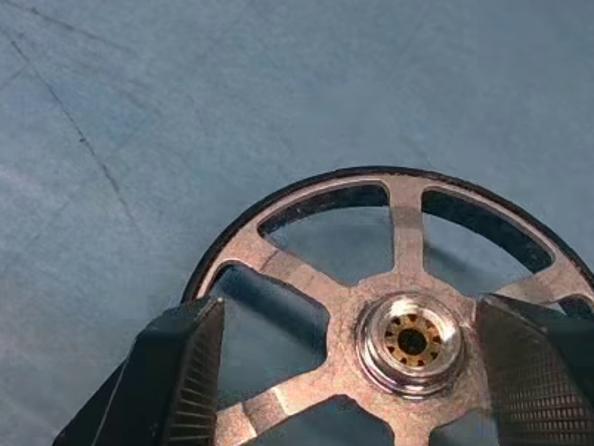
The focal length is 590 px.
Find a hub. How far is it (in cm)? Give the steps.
Location: (408, 335)
Edges: (388, 388), (428, 296)
Size in pixels = √((428 − 388)² + (388 − 296)²) = 100 px
True size ≈ 1.8 cm
Distance from the camera = focal length × true size ÷ size in pixels = 590 × 1.8 ÷ 100 = 10.6 cm
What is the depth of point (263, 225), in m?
0.13
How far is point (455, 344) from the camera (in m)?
0.10
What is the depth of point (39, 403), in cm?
11.1
